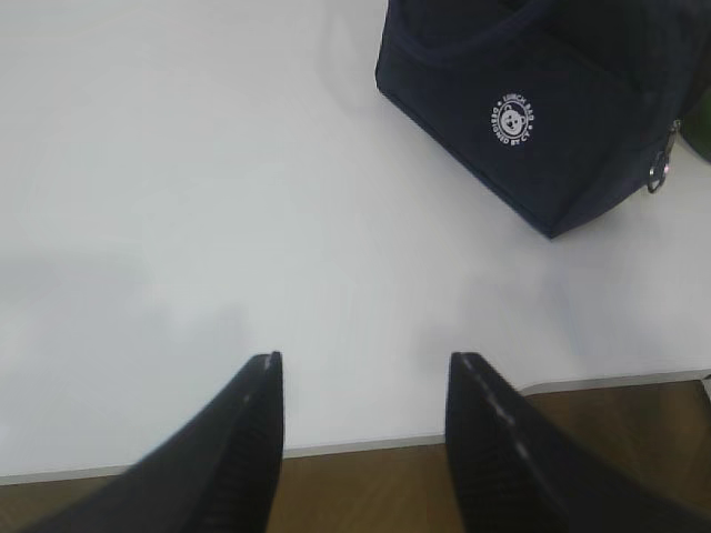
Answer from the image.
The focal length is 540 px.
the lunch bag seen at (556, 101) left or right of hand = Right
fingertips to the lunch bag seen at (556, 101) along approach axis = 21.6 centimeters
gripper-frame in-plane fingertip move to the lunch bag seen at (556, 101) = Right by 10.7 centimeters and up by 4.3 centimeters
